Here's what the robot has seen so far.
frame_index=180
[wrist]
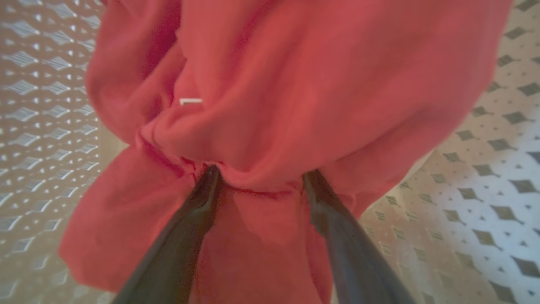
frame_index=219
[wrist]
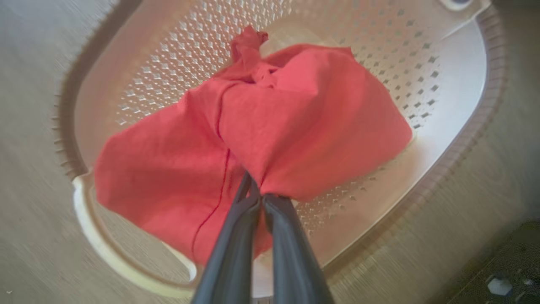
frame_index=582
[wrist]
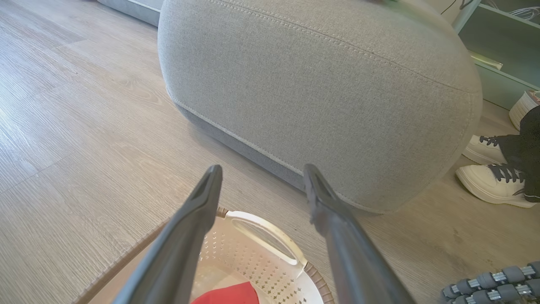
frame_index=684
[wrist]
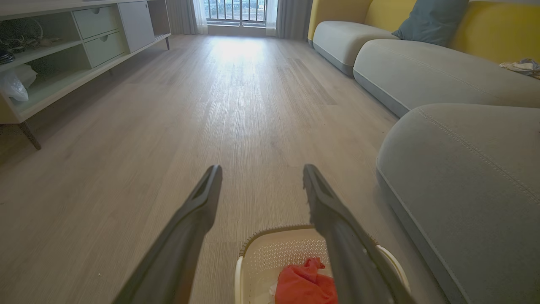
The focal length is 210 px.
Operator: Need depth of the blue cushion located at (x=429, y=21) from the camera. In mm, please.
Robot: 1339 millimeters
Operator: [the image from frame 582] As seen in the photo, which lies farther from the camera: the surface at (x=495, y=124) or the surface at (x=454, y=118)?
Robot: the surface at (x=495, y=124)
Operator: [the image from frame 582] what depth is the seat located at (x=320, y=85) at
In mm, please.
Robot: 276 millimeters
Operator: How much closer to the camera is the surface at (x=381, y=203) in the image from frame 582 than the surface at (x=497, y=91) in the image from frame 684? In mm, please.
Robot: 367 millimeters
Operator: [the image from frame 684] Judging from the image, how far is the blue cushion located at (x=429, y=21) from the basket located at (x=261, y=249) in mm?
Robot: 1778 millimeters
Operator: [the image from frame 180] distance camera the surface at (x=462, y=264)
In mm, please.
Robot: 200 millimeters
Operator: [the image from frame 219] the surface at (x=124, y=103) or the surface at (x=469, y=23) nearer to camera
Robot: the surface at (x=469, y=23)
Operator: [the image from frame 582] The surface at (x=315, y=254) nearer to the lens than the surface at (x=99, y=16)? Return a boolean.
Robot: true
